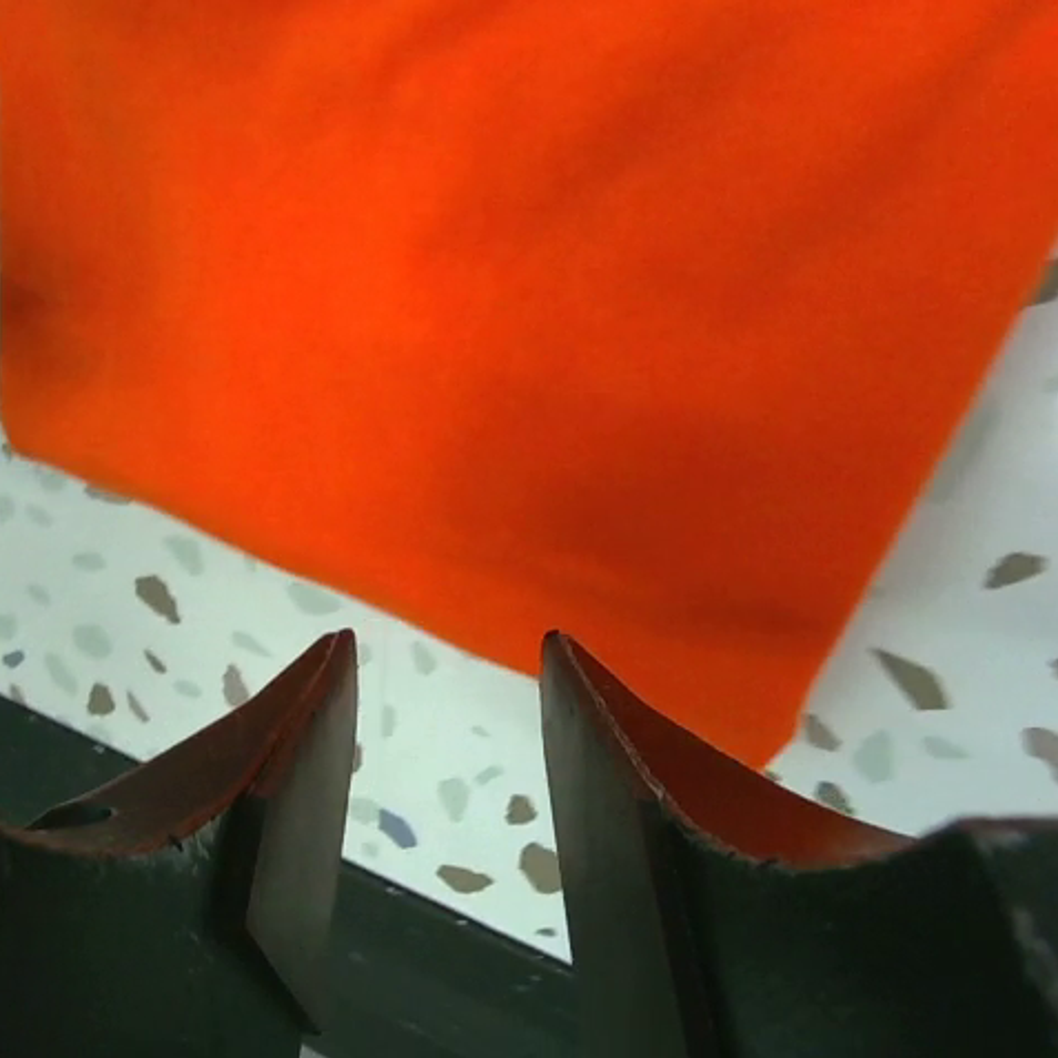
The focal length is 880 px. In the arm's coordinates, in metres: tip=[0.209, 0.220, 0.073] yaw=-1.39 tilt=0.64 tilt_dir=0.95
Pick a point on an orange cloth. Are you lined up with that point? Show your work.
Orange cloth: pixel (586, 320)
Spot straight below the gripper: (547, 551)
Error right in the image ≈ 0.007 m
Error up in the image ≈ 0.050 m
Image right, in the arm's axes = (cos(yaw), sin(yaw)) = (cos(-1.39), sin(-1.39)) = (0.180, -0.984)
Image up, in the arm's axes = (-sin(yaw), cos(yaw)) = (0.984, 0.180)
Move = error right × image right + error up × image up = 0.007 × (0.180, -0.984) + 0.050 × (0.984, 0.180) = (0.050, 0.002) m
New position = tip + move = (0.209, 0.220) + (0.050, 0.002) = (0.259, 0.222) m
Length of the move = √(0.050² + 0.002²) = 0.050 m
Lined up (within 0.02 m)? 0.050 ≥ 0.02, so no
